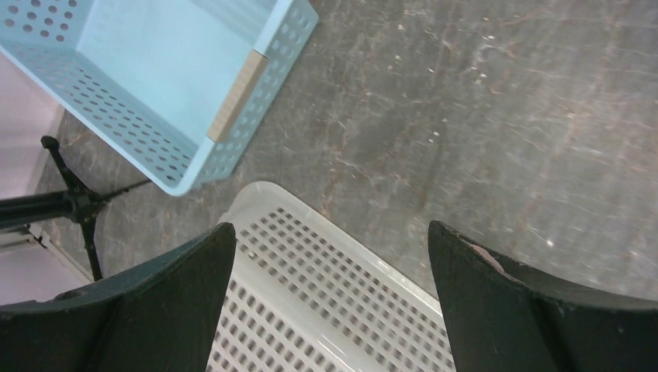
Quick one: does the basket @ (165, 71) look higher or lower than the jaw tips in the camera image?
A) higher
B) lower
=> A) higher
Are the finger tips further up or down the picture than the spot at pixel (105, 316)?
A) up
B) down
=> A) up
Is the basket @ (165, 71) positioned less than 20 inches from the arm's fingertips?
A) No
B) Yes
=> B) Yes
